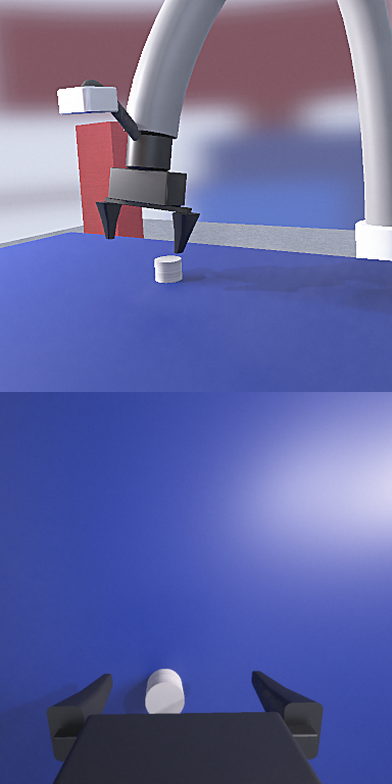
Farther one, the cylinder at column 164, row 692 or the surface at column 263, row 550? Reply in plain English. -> Depth comparison of the cylinder at column 164, row 692 and the surface at column 263, row 550: the farther is the surface at column 263, row 550.
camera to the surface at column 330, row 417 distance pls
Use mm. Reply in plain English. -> The camera sees the surface at column 330, row 417 at a depth of 198 mm.
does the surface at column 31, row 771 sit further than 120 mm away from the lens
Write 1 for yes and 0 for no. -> 1
